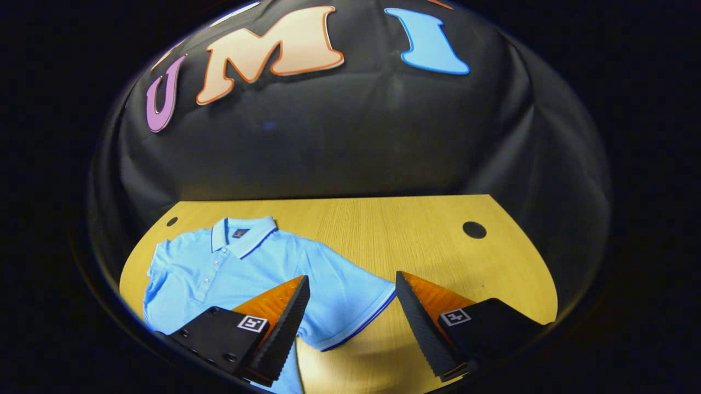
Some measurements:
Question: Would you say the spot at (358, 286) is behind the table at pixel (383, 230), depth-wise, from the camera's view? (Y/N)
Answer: N.

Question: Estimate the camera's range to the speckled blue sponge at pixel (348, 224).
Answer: I don't see the speckled blue sponge anywhere in the frame.

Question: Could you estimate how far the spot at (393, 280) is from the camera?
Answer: About 21.5 centimeters.

